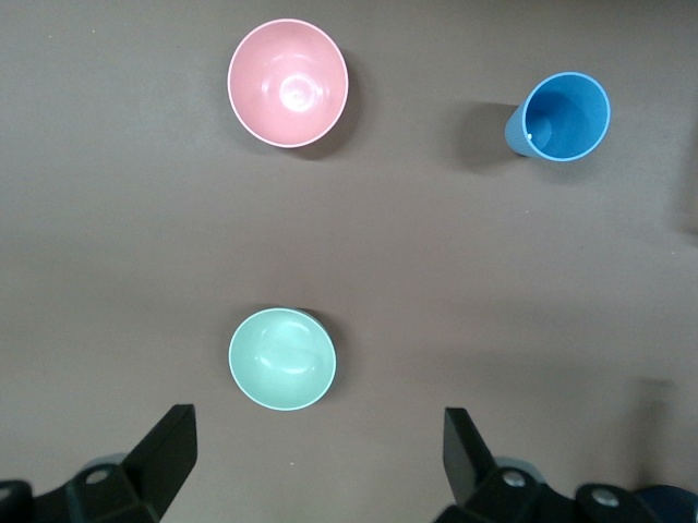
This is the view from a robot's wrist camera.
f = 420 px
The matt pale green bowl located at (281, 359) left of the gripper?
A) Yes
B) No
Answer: A) Yes
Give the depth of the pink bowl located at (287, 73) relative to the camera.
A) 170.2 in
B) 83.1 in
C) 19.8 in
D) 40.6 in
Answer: C) 19.8 in
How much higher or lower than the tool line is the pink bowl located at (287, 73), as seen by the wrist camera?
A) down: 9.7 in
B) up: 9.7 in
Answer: B) up: 9.7 in
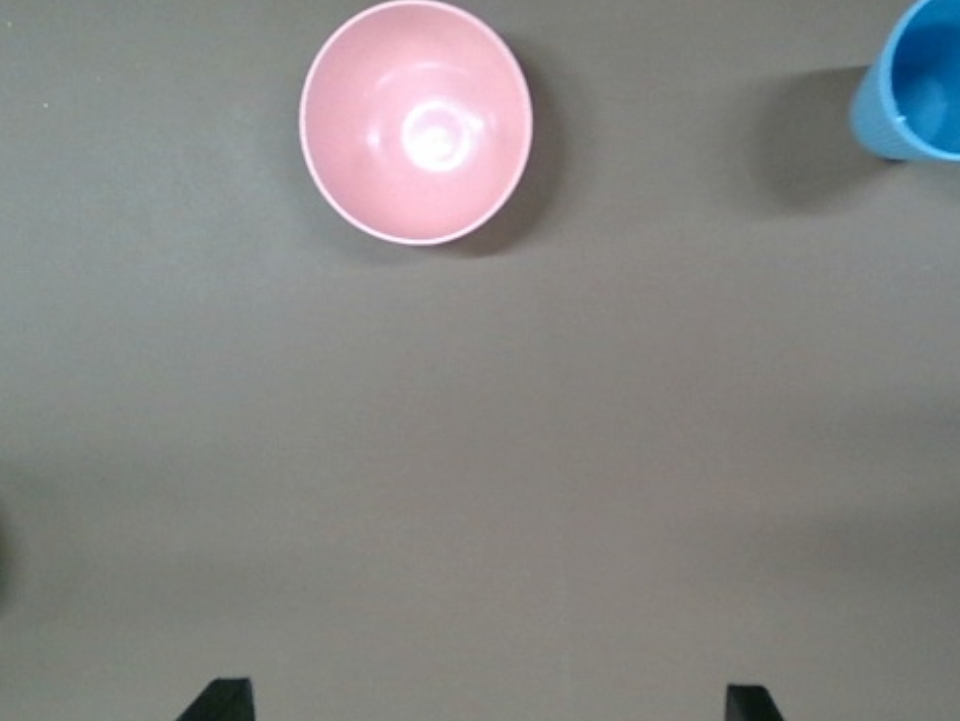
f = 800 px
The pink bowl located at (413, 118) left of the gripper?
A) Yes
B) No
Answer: A) Yes
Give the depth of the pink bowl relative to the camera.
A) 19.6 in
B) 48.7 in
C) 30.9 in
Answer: A) 19.6 in
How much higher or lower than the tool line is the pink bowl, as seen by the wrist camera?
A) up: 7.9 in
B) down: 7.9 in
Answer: A) up: 7.9 in
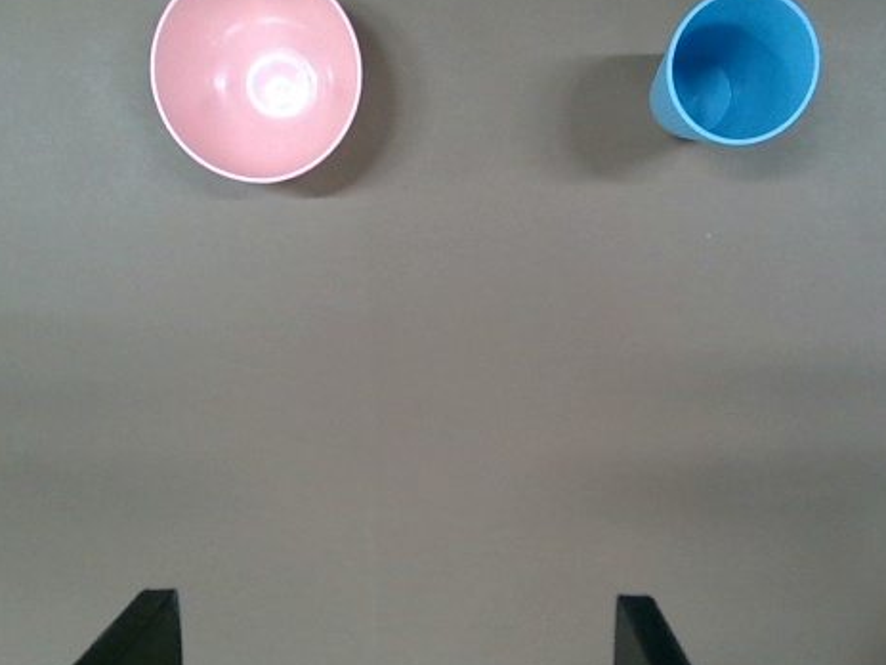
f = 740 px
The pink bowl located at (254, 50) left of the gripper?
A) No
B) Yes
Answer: B) Yes
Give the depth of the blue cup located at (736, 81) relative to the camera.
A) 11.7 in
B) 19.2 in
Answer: B) 19.2 in
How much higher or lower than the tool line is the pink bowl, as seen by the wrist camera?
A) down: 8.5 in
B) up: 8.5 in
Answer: B) up: 8.5 in
